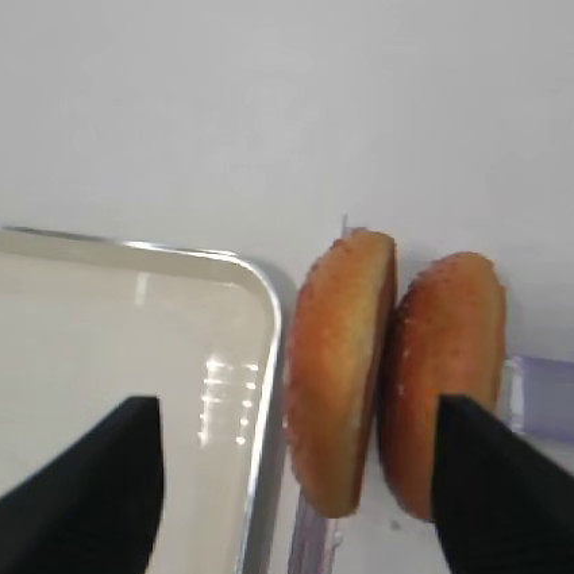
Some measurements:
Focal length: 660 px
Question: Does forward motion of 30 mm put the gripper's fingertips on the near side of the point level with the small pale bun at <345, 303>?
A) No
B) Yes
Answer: B

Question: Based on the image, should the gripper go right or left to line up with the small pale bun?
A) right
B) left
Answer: A

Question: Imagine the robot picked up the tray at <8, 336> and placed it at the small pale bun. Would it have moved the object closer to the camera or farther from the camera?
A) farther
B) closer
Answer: B

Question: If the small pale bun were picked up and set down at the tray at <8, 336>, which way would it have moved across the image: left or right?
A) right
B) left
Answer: B

